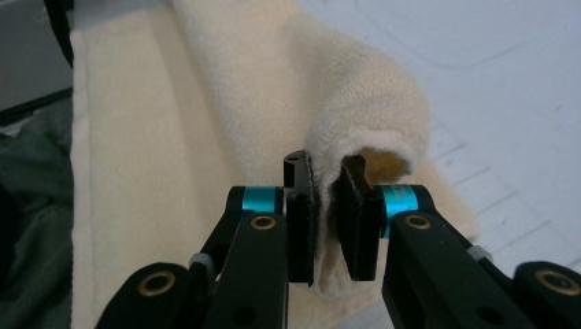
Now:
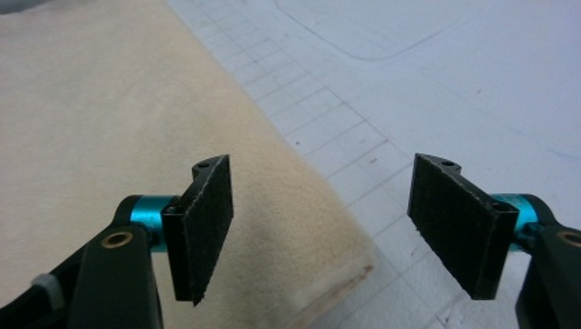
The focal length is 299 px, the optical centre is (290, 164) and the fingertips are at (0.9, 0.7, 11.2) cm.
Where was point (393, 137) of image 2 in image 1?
[469, 143]
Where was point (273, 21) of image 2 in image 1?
[353, 22]
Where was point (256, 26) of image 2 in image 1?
[337, 26]
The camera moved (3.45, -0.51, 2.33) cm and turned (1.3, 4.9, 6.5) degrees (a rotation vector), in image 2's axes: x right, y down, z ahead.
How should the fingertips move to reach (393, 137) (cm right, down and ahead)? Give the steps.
Match in image 1: (469, 143)
Lens distortion: small
With the camera's turn undone = (469, 143) rotated by (-1.3, -4.9, -6.5) degrees = (433, 133)
Parallax in x = 433 - 393 = 40 px
Pixels from centre = 433 - 290 = 143 px
Depth = (focal length × move right - pixels from centre × move ahead) / parallax = (299 × 3.45 - 143 × 2.33) / 40 = (1031.55 - 333.19) / 40 = 698.36 / 40 = 17.5 cm
Right of the camera = (x - centre x) × depth / focal length = (393 - 290) × 17.5 / 299 = 6.0 cm
Down from the camera = (y - centre y) × depth / focal length = (137 - 164) × 17.5 / 299 = -1.6 cm
From the fingertips = (right, down, depth) - fingertips = (6.0, -1.6, 17.5) - (0.9, 0.7, 11.2) = (5.1, -2.3, 6.3) cm
Between the fingers? no
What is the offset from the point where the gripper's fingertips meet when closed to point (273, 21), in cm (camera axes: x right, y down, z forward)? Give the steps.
Match in image 1: (353, 22)
Lens distortion: small
With the camera's turn undone = (353, 22) rotated by (-1.3, -4.9, -6.5) degrees = (311, 27)
Parallax in x = 311 - 273 = 38 px
Pixels from centre = 311 - 290 = 21 px
Depth = (focal length × move right - pixels from centre × move ahead) / parallax = (299 × 3.45 - 21 × 2.33) / 38 = (1031.55 - 48.93) / 38 = 982.62 / 38 = 25.9 cm
Right of the camera = (x - centre x) × depth / focal length = (273 - 290) × 25.9 / 299 = -1.5 cm
Down from the camera = (y - centre y) × depth / focal length = (21 - 164) × 25.9 / 299 = -12.4 cm
From the fingertips = (right, down, depth) - fingertips = (-1.5, -12.4, 25.9) - (0.9, 0.7, 11.2) = (-2.4, -13.1, 14.7) cm
Between the fingers? no
